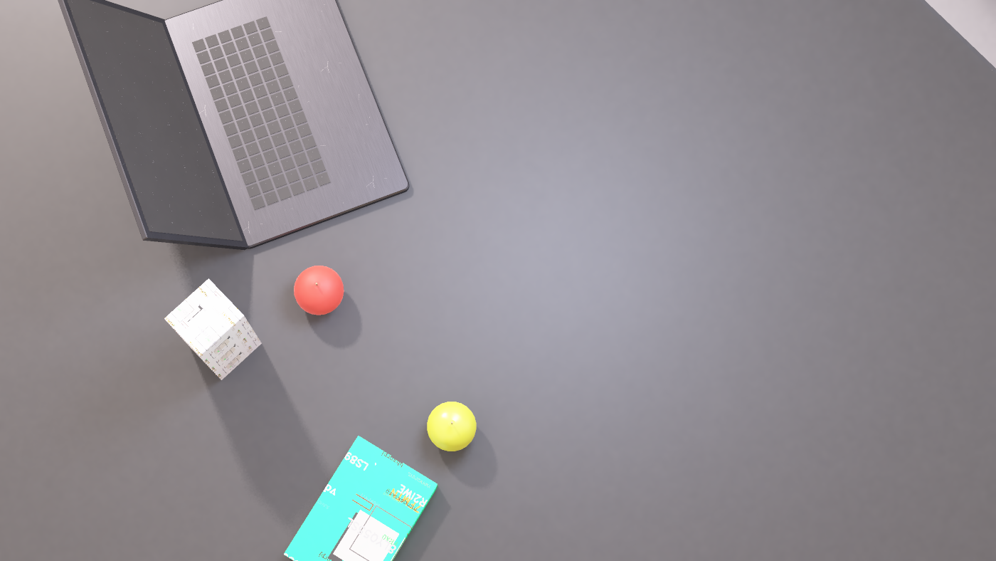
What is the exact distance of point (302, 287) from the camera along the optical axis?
1.917 m

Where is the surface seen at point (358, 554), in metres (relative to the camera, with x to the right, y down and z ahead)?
(-0.180, 0.355, 1.868)

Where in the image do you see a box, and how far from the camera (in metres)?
(214, 329), 1.772 metres

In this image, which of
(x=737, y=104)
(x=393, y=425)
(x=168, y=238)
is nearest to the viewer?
(x=168, y=238)

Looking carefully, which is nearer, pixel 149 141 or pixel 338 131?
pixel 149 141

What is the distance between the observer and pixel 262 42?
2042mm

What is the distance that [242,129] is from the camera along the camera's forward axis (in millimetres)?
2010

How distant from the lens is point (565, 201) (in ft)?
6.618

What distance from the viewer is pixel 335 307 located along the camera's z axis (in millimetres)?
1938

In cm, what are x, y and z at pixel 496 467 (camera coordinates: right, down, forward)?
(-0.1, 24.9, 192.8)

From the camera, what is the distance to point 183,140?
1.944 metres

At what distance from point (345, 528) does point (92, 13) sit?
2.454 ft

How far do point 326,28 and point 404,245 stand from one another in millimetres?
336

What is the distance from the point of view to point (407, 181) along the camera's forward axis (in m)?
2.002

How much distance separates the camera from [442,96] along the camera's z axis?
2046mm

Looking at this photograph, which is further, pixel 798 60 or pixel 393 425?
pixel 798 60

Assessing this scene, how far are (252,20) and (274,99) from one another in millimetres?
124

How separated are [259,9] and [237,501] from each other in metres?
0.692
